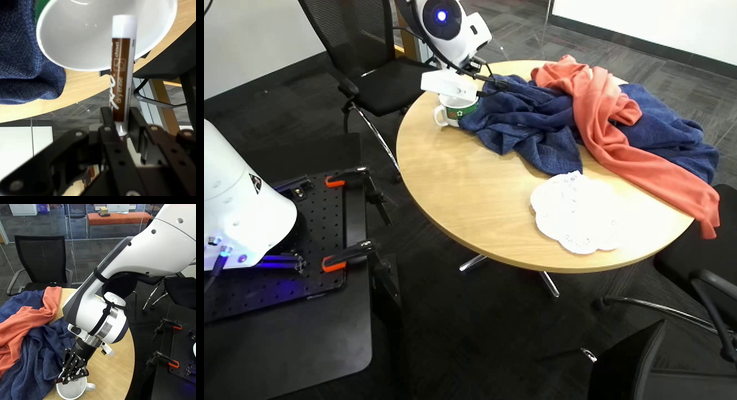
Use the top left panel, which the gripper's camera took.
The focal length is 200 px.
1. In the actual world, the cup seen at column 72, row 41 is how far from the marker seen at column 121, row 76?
11 cm
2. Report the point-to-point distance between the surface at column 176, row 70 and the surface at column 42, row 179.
124 cm
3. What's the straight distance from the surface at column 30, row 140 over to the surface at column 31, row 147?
14 cm
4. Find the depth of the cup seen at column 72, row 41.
23 cm
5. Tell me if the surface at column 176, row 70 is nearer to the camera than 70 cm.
no
